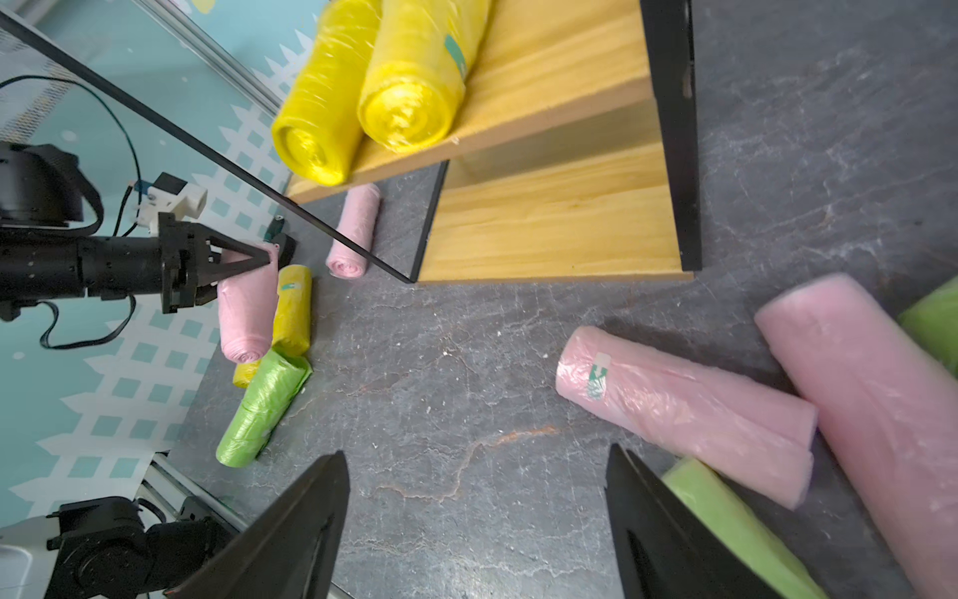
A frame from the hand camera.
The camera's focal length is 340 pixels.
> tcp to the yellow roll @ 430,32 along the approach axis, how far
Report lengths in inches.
Approximately 5.5 inches.
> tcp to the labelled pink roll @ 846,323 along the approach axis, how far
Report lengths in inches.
Approximately 3.1 inches.
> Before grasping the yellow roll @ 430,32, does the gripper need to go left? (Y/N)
Y.
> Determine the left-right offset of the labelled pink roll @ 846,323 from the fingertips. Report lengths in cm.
Right 18.4 centimeters.
